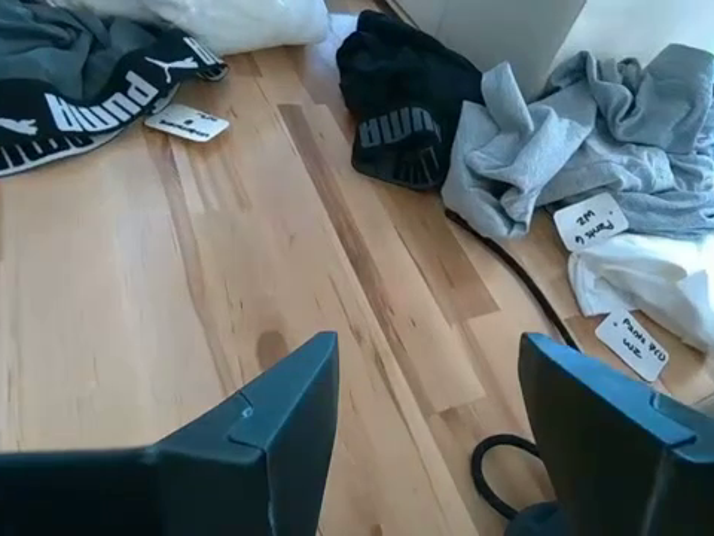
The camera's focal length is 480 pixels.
The object referred to as the handwritten paper tag near (591, 221) is roughly five centimetres long.
The real-world width of the handwritten paper tag near (591, 221) is close to three centimetres.
The distance between the lens and the black garment near (406, 84) is thirty-eight centimetres.
The distance from the camera to the handwritten paper tag near (591, 221) is thirty-seven centimetres.
